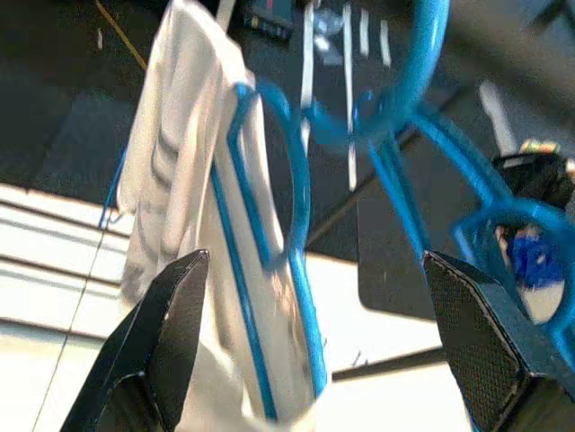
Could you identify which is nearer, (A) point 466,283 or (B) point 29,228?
(A) point 466,283

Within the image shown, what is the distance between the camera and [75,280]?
2.668 ft

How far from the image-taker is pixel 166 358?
0.243 feet

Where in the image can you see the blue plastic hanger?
(296, 190)

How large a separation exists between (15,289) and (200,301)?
87.3cm

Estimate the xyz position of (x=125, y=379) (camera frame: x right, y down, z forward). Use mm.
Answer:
(-29, 30, 64)

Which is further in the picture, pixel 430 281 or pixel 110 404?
pixel 430 281

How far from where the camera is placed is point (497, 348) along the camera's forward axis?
0.237 ft

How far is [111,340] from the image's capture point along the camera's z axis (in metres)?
0.074

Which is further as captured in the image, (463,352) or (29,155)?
(29,155)

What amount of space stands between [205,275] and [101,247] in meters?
0.864

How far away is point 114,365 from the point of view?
67 mm

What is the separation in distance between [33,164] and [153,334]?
1.005 metres

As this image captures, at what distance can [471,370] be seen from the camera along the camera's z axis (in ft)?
0.266

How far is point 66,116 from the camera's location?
958mm

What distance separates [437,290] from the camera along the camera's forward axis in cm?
10.1

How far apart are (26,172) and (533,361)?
1.045 metres

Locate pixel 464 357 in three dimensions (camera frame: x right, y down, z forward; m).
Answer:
(0.041, 0.035, 0.084)
